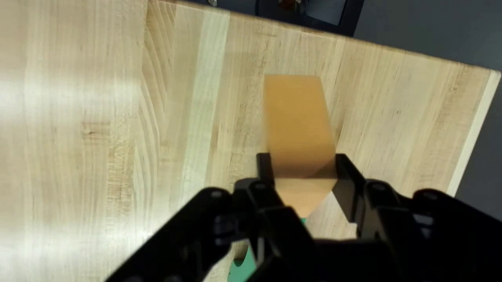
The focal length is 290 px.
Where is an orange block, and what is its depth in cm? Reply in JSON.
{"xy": [300, 121], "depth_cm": 16.7}
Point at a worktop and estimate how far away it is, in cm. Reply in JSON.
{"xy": [117, 157], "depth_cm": 31.0}
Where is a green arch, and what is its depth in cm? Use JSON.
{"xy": [241, 269], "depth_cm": 33.7}
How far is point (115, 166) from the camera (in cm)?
31.2
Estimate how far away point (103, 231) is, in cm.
33.0
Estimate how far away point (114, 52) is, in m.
0.280
